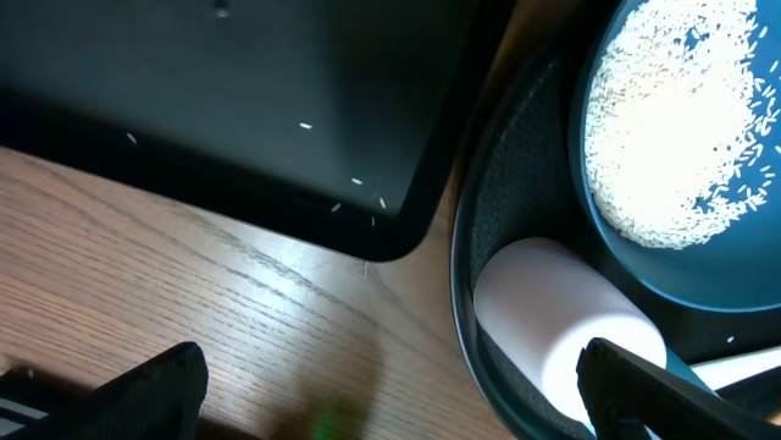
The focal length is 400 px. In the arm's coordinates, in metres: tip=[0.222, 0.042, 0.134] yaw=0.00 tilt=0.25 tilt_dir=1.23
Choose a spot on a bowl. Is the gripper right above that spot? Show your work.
Bowl: at (714, 276)
Spot straight below the gripper: (371, 225)
Offset right in the image ≈ 0.198 m
Offset up in the image ≈ -0.026 m
Image right, in the arm's axes = (cos(yaw), sin(yaw)) = (cos(0.00), sin(0.00)) = (1.000, 0.000)
Image up, in the arm's axes = (-sin(yaw), cos(yaw)) = (0.000, 1.000)
Move = offset right * image right + offset up * image up = 0.198 * (1.000, 0.000) + (-0.026) * (0.000, 1.000) = (0.198, -0.026) m
Target = tip + move = (0.222, 0.042) + (0.198, -0.026) = (0.420, 0.016) m
Distance to move = sqrt(0.198^2 + (-0.026)^2) = 0.200 m
Lined up (within 0.02 m)? 0.200 >= 0.02, so no
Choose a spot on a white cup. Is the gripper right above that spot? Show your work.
White cup: at (549, 304)
Spot straight below the gripper: (371, 225)
Offset right in the image ≈ 0.081 m
Offset up in the image ≈ -0.024 m
Image right, in the arm's axes = (cos(yaw), sin(yaw)) = (cos(0.00), sin(0.00)) = (1.000, 0.000)
Image up, in the arm's axes = (-sin(yaw), cos(yaw)) = (0.000, 1.000)
Move = offset right * image right + offset up * image up = 0.081 * (1.000, 0.000) + (-0.024) * (0.000, 1.000) = (0.081, -0.024) m
Target = tip + move = (0.222, 0.042) + (0.081, -0.024) = (0.303, 0.018) m
Distance to move = sqrt(0.081^2 + (-0.024)^2) = 0.084 m
Lined up (within 0.02 m)? 0.084 >= 0.02, so no
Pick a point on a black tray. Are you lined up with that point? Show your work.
Black tray: at (71, 36)
Spot straight below the gripper: (371, 225)
Offset right in the image ≈ -0.154 m
Offset up in the image ≈ 0.100 m
Image right, in the arm's axes = (cos(yaw), sin(yaw)) = (cos(0.00), sin(0.00)) = (1.000, 0.000)
Image up, in the arm's axes = (-sin(yaw), cos(yaw)) = (0.000, 1.000)
Move = offset right * image right + offset up * image up = -0.154 * (1.000, 0.000) + 0.100 * (0.000, 1.000) = (-0.154, 0.100) m
Target = tip + move = (0.222, 0.042) + (-0.154, 0.100) = (0.068, 0.142) m
Distance to move = sqrt((-0.154)^2 + 0.100^2) = 0.184 m
Lined up (within 0.02 m)? 0.184 >= 0.02, so no
